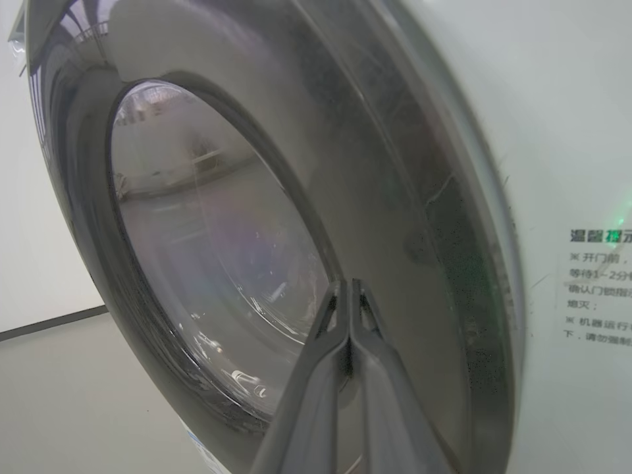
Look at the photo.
1. What's the camera depth reading for the spot at (174, 458)?
26.6 inches
2. What's the camera depth reading for the spot at (622, 405)?
4.3 inches
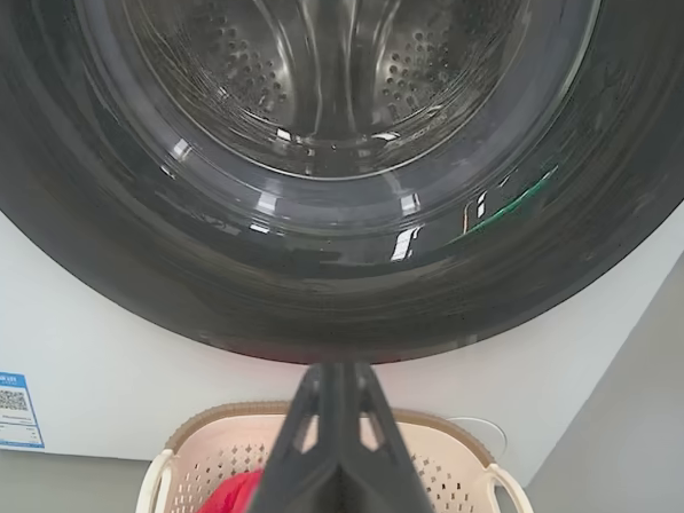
3. What's the camera depth reading for the spot at (460, 449)?
19.3 inches
4. What's the camera depth reading for the spot at (487, 191)?
15.1 inches
